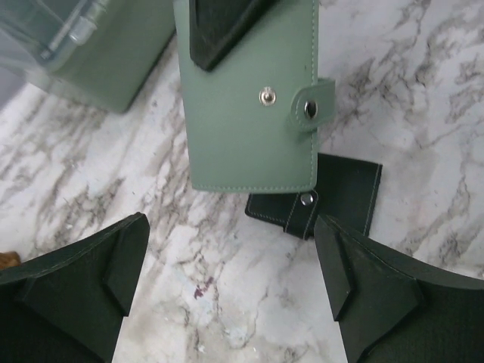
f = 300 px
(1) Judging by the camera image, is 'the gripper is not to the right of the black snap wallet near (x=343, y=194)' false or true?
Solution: True
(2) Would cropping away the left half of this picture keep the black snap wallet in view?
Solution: Yes
